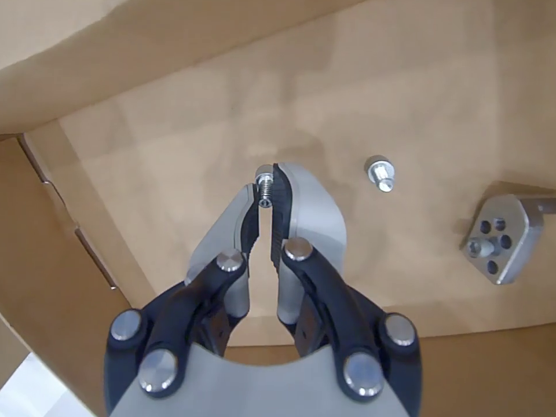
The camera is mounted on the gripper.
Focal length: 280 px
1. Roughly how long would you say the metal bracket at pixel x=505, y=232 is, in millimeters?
45 millimeters
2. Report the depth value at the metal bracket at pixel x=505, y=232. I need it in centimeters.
12.5 centimeters
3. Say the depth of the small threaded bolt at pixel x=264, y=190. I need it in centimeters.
12.3 centimeters
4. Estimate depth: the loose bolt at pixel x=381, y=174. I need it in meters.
0.135 meters
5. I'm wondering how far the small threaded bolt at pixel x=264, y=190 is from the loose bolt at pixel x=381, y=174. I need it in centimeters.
5.9 centimeters
